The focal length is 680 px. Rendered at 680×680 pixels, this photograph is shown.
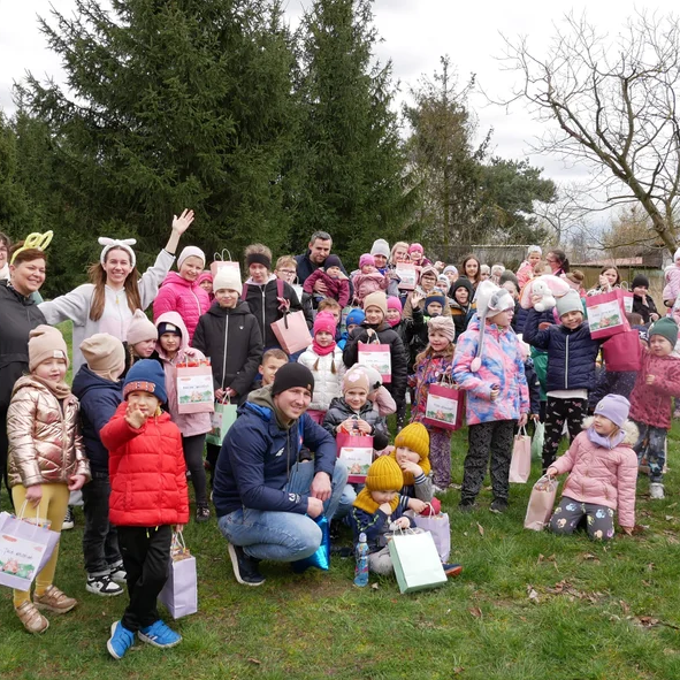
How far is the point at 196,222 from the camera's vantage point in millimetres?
13587

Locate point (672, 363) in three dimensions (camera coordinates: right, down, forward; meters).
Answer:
(3.36, 0.23, 6.87)

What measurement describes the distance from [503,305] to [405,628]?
2953 millimetres

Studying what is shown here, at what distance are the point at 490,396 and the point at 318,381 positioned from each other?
1.55 m

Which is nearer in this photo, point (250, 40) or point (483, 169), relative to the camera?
point (250, 40)

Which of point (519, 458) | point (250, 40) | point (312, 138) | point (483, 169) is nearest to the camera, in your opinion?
point (519, 458)

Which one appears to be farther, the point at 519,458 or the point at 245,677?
the point at 519,458

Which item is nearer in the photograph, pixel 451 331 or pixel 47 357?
pixel 47 357

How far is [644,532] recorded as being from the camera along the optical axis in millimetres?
5723

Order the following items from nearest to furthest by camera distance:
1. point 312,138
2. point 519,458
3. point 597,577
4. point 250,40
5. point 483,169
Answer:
1. point 597,577
2. point 519,458
3. point 250,40
4. point 312,138
5. point 483,169

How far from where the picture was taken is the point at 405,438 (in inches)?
204

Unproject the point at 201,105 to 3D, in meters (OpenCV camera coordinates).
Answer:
(-2.63, -4.46, 12.95)

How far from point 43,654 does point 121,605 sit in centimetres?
61

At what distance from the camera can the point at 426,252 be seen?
24.2m

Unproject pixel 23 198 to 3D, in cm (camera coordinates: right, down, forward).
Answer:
(-1078, -482, 2320)

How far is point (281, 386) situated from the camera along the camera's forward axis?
4384 millimetres

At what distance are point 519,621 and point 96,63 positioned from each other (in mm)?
12659

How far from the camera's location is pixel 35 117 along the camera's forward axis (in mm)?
14114

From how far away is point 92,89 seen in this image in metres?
13.0

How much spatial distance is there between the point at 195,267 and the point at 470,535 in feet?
11.6

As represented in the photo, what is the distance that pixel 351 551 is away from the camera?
5268 mm

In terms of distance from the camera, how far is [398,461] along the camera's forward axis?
204 inches

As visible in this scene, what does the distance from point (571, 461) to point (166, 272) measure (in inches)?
152
